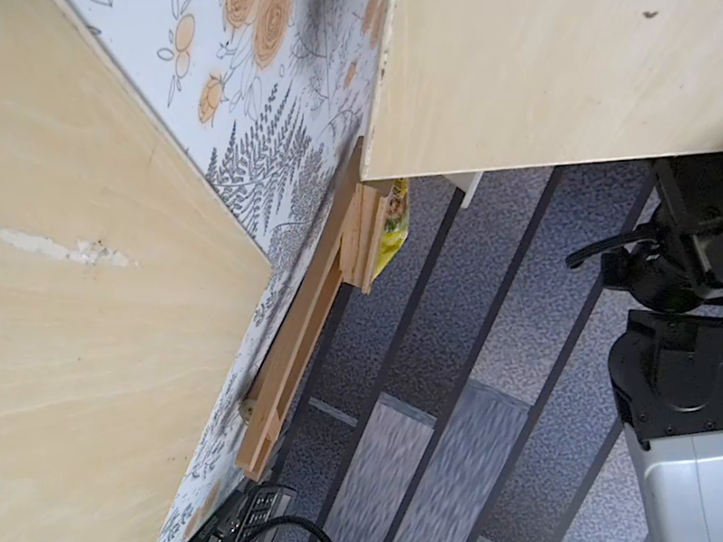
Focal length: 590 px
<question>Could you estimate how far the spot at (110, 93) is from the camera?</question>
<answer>Approx. 159 millimeters.</answer>
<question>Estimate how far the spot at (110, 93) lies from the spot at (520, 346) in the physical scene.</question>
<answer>Approx. 730 millimeters.</answer>
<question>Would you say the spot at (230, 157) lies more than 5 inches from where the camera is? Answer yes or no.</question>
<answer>Yes.</answer>
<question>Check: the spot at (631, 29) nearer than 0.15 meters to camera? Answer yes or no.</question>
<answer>No.</answer>
